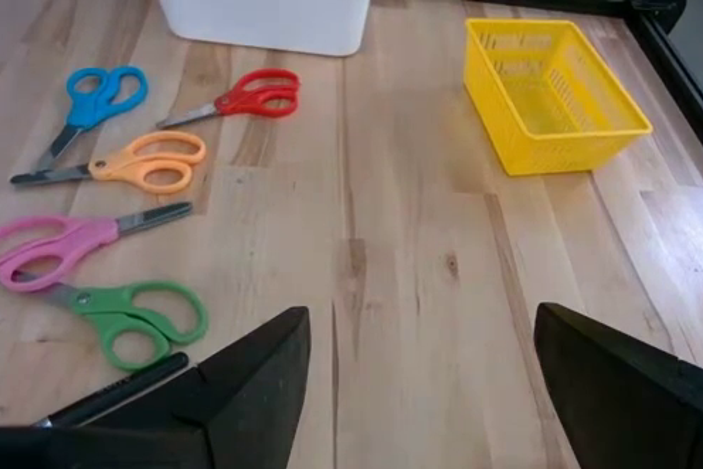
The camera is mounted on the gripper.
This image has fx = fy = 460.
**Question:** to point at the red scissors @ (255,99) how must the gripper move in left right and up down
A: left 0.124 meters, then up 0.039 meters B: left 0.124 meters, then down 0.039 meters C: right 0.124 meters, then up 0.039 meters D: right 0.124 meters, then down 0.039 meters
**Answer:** A: left 0.124 meters, then up 0.039 meters

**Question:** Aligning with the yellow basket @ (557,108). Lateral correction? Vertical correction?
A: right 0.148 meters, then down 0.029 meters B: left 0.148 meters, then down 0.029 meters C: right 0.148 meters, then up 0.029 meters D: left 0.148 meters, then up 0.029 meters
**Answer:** C: right 0.148 meters, then up 0.029 meters

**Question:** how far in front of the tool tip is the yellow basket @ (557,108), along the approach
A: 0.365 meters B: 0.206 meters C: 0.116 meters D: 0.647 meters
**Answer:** A: 0.365 meters

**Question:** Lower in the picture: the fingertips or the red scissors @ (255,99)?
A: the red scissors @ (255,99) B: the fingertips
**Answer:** B: the fingertips

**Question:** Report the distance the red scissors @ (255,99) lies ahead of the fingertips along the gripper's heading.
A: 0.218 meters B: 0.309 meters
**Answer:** B: 0.309 meters

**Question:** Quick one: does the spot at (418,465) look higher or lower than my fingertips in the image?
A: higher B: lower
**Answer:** B: lower

